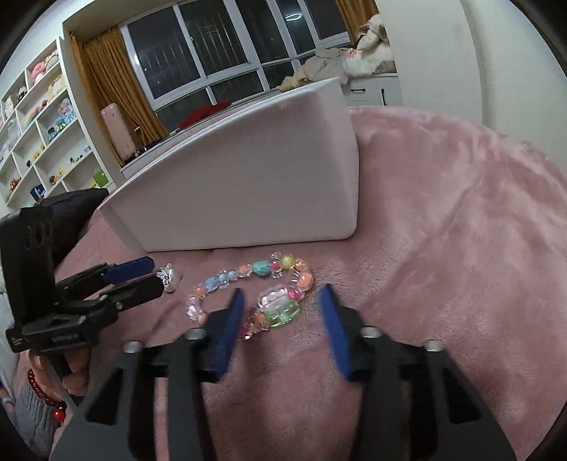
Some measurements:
Is there a pink blanket in view? True or false?
true
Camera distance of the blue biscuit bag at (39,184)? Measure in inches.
This photo doesn't show any blue biscuit bag.
